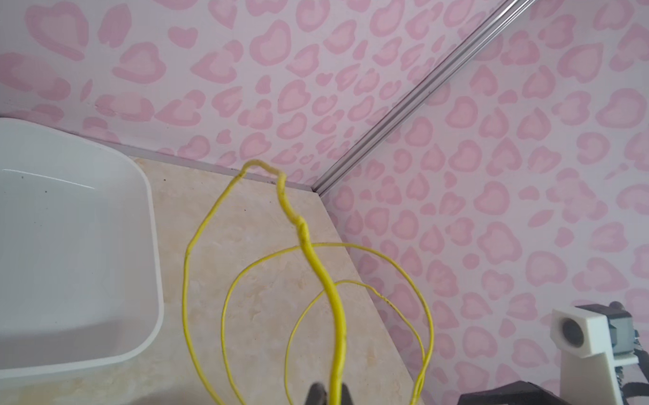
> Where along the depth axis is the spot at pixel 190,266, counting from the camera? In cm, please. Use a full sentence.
From where the picture was taken, the spot at pixel 190,266 is about 46.1 centimetres away.
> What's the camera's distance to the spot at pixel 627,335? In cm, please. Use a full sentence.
The z-distance from the camera to the spot at pixel 627,335 is 24.4 centimetres.
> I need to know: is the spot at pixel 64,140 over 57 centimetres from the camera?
no
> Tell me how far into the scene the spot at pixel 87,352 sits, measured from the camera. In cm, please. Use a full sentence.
The spot at pixel 87,352 has a depth from the camera of 31.3 centimetres.
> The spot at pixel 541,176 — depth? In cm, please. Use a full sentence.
The spot at pixel 541,176 is at a depth of 67.2 centimetres.
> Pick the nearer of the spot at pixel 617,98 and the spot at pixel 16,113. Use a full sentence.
Between the spot at pixel 617,98 and the spot at pixel 16,113, the one that comes first in depth is the spot at pixel 16,113.
